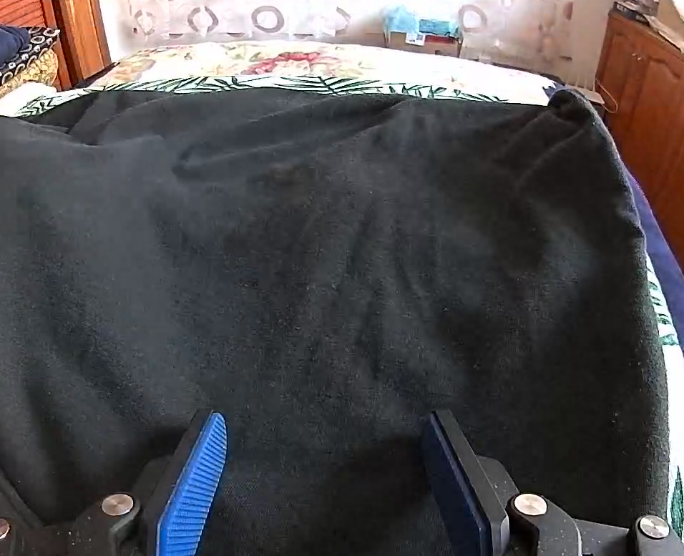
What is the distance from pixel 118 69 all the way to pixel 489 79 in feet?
3.356

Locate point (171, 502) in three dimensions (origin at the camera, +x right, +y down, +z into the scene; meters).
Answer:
(-0.031, 0.041, 0.069)

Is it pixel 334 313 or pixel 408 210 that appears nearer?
pixel 334 313

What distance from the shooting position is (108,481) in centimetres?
9.8

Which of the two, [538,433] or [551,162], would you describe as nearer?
[538,433]

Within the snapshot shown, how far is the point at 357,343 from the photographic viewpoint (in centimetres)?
12.8

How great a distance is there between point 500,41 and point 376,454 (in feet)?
6.237

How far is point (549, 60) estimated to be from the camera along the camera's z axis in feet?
5.140

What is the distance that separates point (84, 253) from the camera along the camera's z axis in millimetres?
142

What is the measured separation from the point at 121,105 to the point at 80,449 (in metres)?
0.210

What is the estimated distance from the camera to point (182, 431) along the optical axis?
110 millimetres

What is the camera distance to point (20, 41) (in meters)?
0.286

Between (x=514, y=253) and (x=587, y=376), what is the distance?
0.051 meters

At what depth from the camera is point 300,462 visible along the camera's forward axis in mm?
107

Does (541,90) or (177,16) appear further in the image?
(177,16)

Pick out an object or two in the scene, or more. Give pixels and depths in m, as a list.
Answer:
- black T-shirt (255,264): 0.150 m

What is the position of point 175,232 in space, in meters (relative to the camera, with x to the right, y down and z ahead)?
(-0.063, -0.018, 0.160)

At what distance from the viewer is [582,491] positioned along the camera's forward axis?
8.8cm
